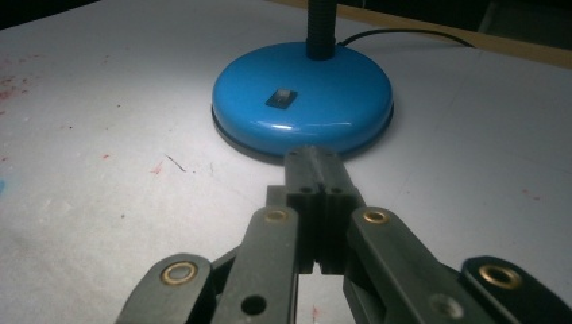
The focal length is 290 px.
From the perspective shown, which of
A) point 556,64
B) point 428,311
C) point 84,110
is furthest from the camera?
point 556,64

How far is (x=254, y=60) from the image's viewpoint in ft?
0.807

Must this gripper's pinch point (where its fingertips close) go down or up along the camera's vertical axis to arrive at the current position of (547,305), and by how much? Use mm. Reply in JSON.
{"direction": "down", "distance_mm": 18}

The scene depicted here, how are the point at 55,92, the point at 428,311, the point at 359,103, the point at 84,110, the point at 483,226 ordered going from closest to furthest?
the point at 428,311
the point at 483,226
the point at 359,103
the point at 84,110
the point at 55,92

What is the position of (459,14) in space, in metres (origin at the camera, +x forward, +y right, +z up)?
(1.291, 0.772, 0.655)

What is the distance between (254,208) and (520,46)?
37.8cm

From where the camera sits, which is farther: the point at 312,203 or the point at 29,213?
the point at 29,213

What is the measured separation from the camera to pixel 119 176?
19.2 centimetres

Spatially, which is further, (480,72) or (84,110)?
(480,72)

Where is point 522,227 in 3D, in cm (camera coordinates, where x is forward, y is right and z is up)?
(15.6, 12.8, -3.5)

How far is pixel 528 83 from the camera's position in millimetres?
254

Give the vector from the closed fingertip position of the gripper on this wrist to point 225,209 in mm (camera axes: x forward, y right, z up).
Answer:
(59, -44, -22)

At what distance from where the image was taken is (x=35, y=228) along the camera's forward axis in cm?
16.5

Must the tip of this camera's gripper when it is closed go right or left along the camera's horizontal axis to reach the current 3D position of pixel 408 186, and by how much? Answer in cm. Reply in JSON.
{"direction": "right", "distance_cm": 6.6}

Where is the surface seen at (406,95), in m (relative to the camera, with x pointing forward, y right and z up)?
(0.247, 0.102, 0.056)

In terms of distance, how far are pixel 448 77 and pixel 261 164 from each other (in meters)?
0.195

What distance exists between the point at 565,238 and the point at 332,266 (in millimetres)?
151

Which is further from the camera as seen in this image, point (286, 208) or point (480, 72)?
point (480, 72)

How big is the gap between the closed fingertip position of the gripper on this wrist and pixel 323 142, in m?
0.076

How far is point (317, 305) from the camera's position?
13.2 centimetres

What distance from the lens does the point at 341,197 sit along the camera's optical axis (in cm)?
7.8

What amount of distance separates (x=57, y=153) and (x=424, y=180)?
253 millimetres

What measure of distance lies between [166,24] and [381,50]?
267 millimetres

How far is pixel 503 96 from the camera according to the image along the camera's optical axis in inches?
9.52

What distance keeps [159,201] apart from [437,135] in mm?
193

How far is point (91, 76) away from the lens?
0.285 m

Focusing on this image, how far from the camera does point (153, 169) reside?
196 millimetres
